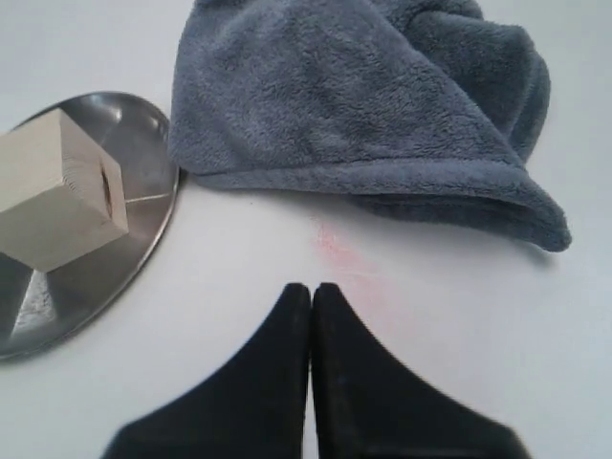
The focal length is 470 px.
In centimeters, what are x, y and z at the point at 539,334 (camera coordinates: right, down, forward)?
(13.2, 6.9, 26.8)

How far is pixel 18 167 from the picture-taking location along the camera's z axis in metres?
0.352

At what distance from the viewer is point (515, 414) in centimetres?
25.3

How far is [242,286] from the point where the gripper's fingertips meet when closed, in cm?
22.6

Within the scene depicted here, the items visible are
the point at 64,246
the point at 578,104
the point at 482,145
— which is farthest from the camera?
the point at 64,246

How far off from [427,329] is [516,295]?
0.056 meters

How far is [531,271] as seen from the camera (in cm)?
28.7

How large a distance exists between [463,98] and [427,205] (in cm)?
8.0

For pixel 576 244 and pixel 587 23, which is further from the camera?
pixel 587 23

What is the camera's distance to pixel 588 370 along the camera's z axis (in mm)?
253

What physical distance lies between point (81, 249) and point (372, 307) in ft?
0.810

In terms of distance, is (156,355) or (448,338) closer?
(448,338)

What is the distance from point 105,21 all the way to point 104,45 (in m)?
0.046

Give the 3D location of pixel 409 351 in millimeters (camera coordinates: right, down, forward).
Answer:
(63, 84, 285)

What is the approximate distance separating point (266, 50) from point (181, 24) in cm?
24.2

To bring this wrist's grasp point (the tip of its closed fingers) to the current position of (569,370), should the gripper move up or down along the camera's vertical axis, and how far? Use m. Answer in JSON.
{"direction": "down", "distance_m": 0.052}

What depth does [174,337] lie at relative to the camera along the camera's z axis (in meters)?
0.337

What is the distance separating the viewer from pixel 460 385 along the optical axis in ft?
0.878

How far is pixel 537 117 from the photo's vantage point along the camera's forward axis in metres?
0.325

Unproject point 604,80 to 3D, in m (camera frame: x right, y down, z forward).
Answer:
(0.211, -0.092, 0.335)

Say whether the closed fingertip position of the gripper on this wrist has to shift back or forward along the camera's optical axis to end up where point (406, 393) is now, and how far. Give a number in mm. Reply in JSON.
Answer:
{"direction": "back", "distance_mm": 52}

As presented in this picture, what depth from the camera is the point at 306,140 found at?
32.2 centimetres

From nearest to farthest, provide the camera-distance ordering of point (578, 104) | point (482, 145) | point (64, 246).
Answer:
1. point (482, 145)
2. point (578, 104)
3. point (64, 246)

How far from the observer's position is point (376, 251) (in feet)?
1.059

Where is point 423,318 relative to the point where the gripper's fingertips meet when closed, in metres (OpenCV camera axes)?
(0.071, 0.033, 0.172)

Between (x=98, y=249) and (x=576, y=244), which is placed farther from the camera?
(x=98, y=249)

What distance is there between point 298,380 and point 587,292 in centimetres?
25.7
